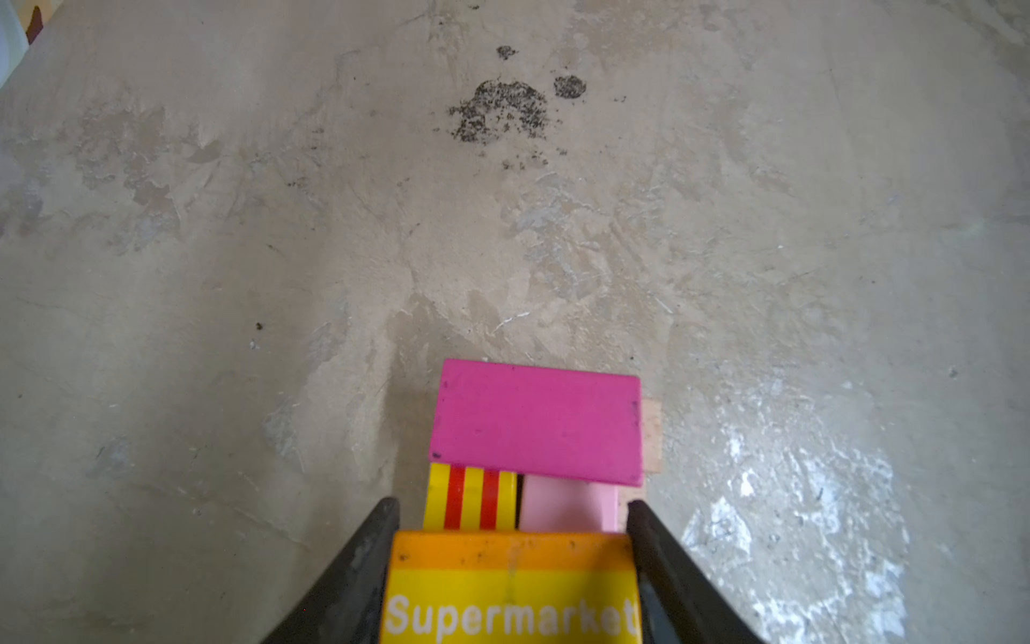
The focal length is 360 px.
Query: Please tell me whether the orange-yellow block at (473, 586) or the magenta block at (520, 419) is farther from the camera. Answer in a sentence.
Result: Comparing how far the orange-yellow block at (473, 586) and the magenta block at (520, 419) are from the camera, the farther is the magenta block.
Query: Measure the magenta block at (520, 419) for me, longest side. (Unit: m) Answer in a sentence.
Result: At its longest, the magenta block at (520, 419) measures roughly 0.060 meters.
